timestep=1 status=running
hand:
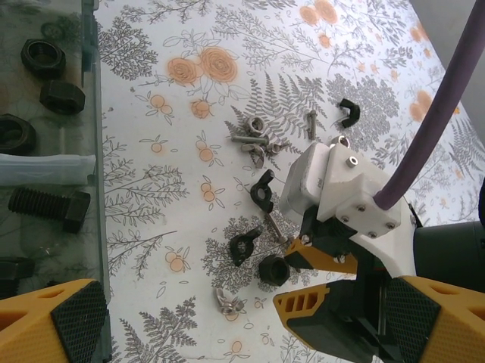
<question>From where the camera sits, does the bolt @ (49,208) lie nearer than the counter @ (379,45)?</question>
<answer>yes</answer>
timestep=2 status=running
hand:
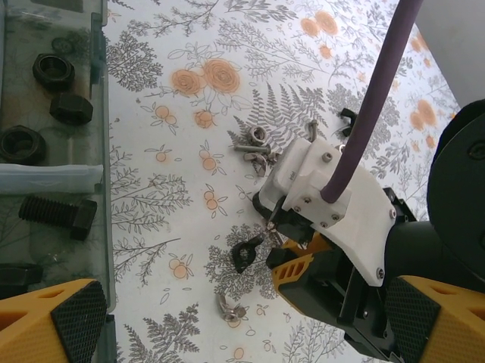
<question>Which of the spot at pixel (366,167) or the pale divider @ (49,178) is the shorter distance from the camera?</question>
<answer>the pale divider @ (49,178)</answer>
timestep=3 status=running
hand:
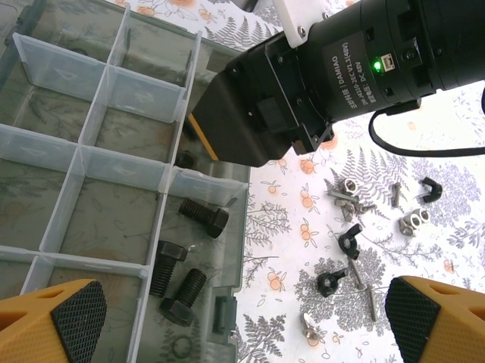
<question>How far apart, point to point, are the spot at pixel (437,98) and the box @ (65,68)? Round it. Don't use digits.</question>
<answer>fifty-five centimetres</answer>
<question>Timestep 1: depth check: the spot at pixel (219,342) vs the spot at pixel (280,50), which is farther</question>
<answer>the spot at pixel (280,50)</answer>
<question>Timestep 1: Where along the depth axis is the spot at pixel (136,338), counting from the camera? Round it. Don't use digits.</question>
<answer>twenty centimetres</answer>
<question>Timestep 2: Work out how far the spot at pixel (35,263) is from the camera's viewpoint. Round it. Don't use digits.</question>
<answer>nineteen centimetres</answer>
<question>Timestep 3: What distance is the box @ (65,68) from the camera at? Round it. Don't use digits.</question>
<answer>twenty-four centimetres</answer>
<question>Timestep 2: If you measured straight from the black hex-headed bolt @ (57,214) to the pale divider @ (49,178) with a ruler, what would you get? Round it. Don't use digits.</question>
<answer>three centimetres</answer>
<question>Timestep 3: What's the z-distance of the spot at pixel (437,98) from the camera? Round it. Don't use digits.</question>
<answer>fifty-one centimetres</answer>
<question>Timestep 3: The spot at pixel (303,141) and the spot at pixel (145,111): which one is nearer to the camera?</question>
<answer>the spot at pixel (303,141)</answer>
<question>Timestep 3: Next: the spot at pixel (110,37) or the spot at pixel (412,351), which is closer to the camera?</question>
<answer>the spot at pixel (412,351)</answer>
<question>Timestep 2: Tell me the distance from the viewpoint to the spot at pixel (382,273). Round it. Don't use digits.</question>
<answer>sixteen centimetres</answer>
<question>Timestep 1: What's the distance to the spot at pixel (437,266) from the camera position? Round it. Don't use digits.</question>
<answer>fifteen centimetres</answer>
